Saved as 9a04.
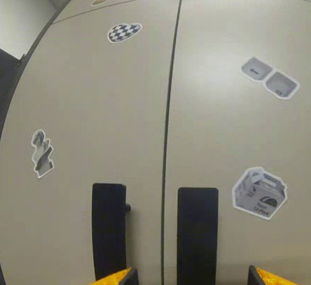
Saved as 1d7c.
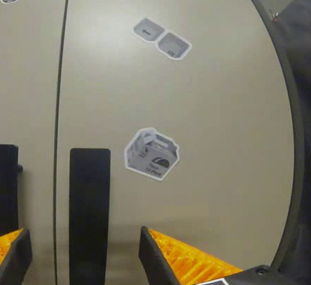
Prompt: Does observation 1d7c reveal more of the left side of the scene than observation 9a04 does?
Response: no

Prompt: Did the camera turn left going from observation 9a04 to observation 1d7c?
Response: no

